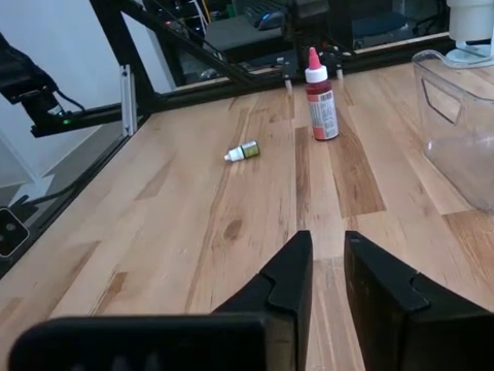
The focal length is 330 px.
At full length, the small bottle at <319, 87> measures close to 119 mm.
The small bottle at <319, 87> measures 34 mm across.
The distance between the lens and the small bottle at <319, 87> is 427 mm.
